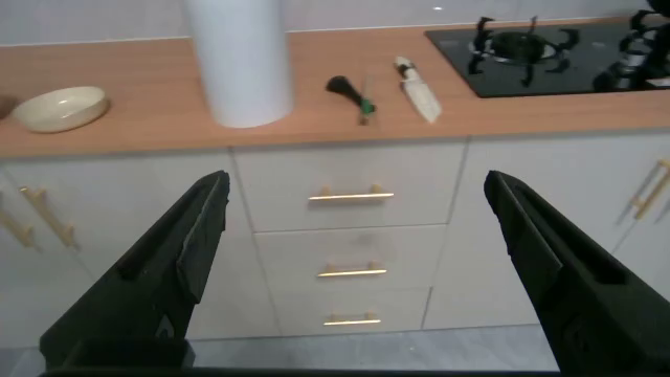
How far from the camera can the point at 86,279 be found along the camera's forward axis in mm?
751

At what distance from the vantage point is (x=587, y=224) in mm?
689

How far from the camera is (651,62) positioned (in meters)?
0.62

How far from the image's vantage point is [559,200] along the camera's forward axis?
63.1 centimetres

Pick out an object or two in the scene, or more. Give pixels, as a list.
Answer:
- holder [240,58]

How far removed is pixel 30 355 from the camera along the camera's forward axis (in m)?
1.03
